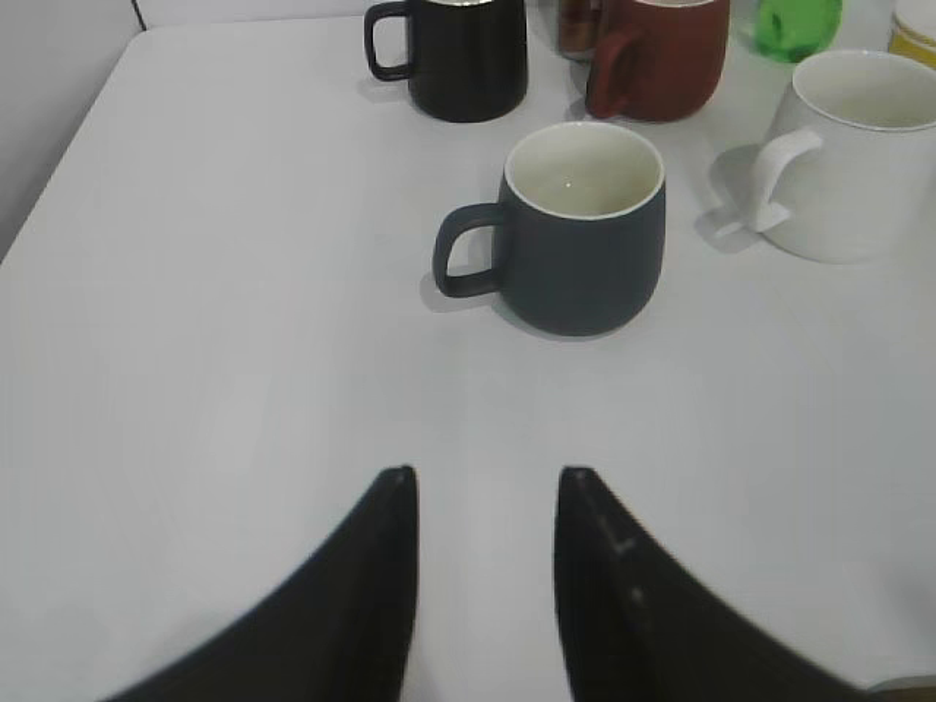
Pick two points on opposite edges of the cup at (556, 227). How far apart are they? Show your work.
Real span ≈ 10.7 cm
Edges: (526, 321), (592, 122)
Span in pixels = √((592 − 526)² + (321 − 122)²) = 210 px
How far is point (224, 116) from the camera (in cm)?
53.8
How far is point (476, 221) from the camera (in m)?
0.348
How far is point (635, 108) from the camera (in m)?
0.507
